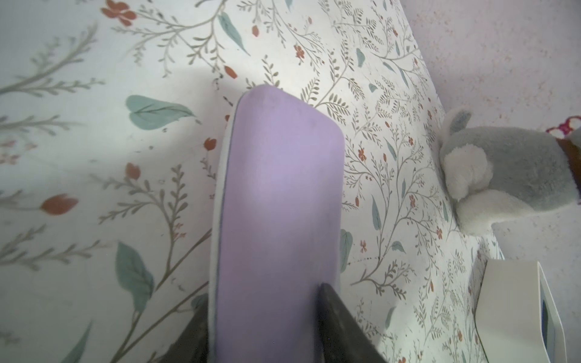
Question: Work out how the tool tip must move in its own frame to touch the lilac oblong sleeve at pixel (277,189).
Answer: 0.0 centimeters left / 4.5 centimeters up / 1.5 centimeters forward

